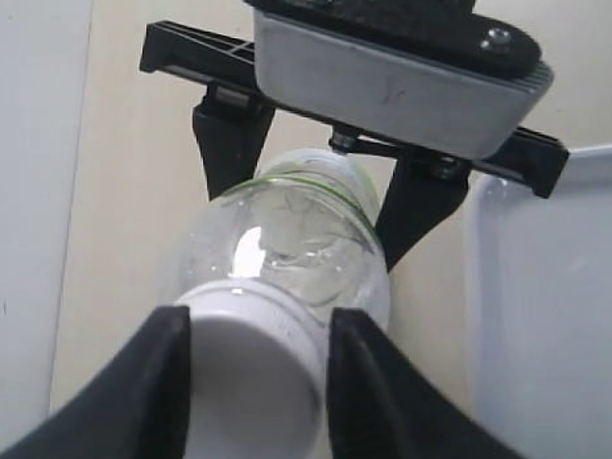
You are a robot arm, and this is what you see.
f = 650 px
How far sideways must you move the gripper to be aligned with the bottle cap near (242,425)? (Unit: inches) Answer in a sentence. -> The arm's lateral step to align the jaws with the bottle cap near (242,425) is 0.2 inches left.
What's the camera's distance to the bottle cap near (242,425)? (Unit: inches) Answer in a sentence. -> In camera coordinates, the bottle cap near (242,425) has a depth of 4.3 inches.
